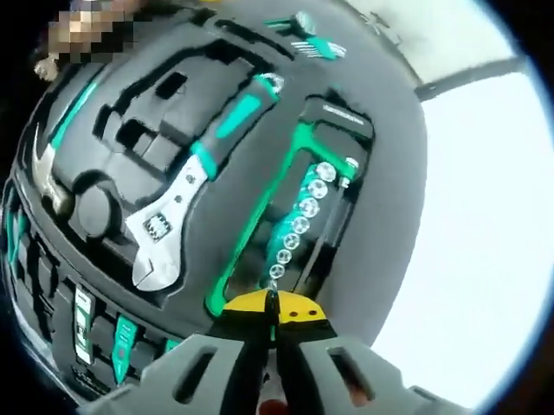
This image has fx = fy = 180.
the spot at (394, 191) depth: 25.2 cm
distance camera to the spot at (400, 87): 32.9 cm
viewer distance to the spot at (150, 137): 11.9 cm
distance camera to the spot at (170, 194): 10.5 cm
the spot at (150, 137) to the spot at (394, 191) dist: 32.8 cm
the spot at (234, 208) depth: 12.1 cm
